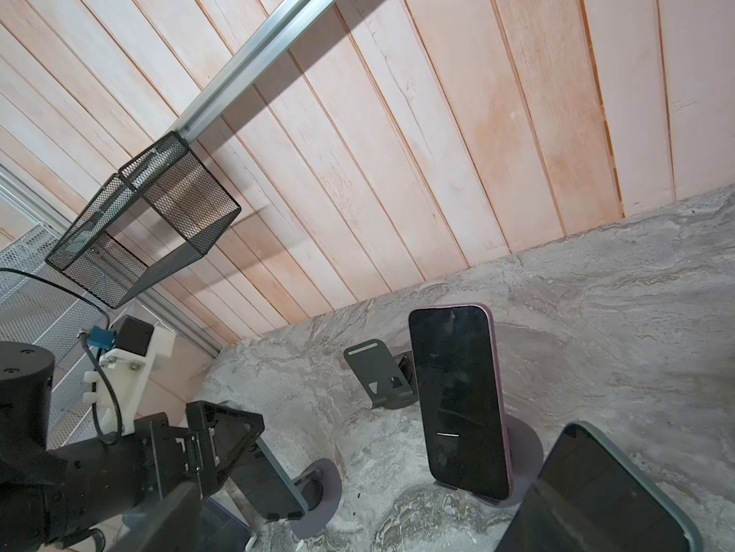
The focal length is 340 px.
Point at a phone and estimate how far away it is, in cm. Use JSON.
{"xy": [454, 351], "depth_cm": 27.2}
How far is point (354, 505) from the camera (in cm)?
39.0
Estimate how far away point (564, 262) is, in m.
0.431
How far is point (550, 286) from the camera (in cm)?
42.0
